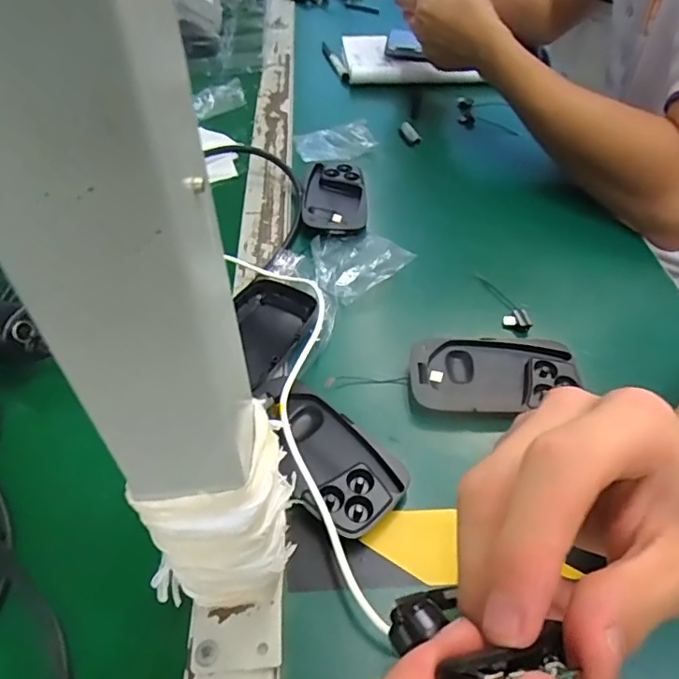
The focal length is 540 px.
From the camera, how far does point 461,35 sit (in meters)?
0.53

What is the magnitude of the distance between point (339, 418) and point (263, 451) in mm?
127

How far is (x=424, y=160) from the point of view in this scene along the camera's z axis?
1.824 ft

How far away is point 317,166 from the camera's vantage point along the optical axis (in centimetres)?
51.2

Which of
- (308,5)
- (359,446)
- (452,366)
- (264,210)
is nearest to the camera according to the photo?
(359,446)

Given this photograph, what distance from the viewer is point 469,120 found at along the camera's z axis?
0.61 meters

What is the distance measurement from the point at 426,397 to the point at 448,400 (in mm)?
13

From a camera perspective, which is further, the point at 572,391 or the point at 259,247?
the point at 259,247

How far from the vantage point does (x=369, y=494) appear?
0.28m

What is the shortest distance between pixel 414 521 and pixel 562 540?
16.1 cm

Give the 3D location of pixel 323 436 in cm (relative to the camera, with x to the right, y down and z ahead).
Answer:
(-1.0, 5.7, 31.3)

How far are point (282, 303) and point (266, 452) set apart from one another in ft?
0.68

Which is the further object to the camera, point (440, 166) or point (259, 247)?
point (440, 166)

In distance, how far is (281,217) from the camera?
46.9cm

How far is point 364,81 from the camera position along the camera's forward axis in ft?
2.16

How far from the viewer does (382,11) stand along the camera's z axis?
2.789 feet

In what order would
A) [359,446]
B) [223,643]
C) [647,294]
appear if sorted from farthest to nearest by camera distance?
[647,294] > [359,446] > [223,643]

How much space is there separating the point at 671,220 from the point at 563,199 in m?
0.11

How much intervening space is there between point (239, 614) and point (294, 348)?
0.16 meters

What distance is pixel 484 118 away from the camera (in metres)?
0.60

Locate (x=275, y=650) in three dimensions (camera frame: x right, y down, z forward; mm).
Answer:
(-29, 139, 240)

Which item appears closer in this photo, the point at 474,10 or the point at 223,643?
the point at 223,643

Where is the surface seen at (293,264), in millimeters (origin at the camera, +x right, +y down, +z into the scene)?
(-36, -58, 413)
